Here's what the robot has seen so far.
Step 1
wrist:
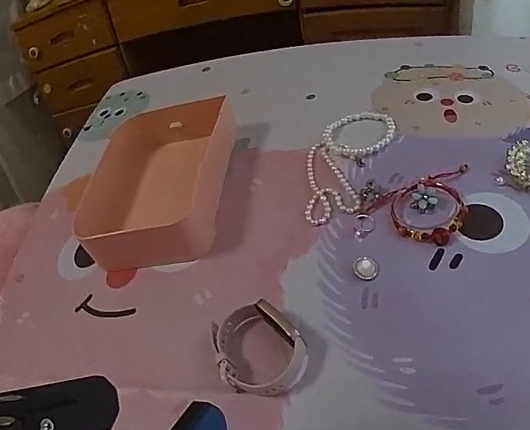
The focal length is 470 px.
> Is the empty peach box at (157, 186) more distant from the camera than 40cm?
yes
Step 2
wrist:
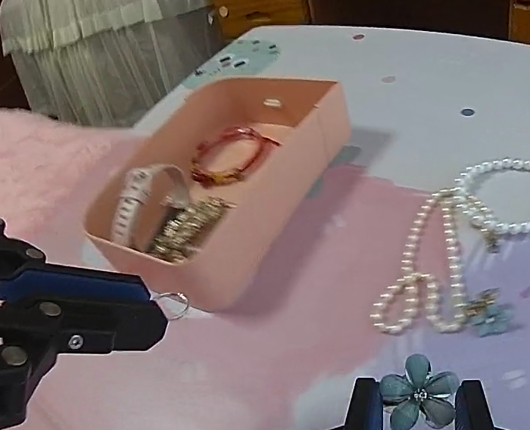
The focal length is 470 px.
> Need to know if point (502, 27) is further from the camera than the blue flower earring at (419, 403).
yes
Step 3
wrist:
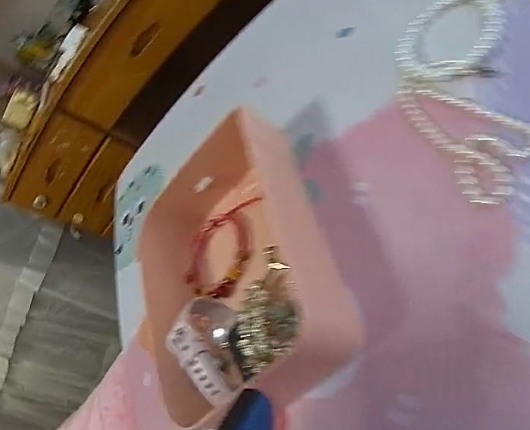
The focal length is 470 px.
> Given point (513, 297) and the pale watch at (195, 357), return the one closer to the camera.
point (513, 297)
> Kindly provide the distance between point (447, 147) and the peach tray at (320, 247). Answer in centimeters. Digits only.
9.1
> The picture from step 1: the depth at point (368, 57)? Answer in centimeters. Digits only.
57.7
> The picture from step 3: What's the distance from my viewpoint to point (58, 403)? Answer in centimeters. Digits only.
173.1
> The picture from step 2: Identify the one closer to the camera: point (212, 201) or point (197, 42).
point (212, 201)
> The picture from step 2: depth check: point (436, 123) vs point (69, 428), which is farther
point (436, 123)
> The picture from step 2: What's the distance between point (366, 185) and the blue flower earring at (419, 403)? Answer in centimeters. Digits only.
21.4
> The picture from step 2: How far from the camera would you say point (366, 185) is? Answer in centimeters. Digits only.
31.5
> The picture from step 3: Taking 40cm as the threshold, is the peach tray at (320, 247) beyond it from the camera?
no
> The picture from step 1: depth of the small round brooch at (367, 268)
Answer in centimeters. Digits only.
34.3
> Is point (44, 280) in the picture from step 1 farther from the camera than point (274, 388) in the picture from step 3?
yes
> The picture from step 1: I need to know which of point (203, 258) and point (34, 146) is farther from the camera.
point (34, 146)
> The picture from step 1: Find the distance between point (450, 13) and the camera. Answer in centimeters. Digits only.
96.9
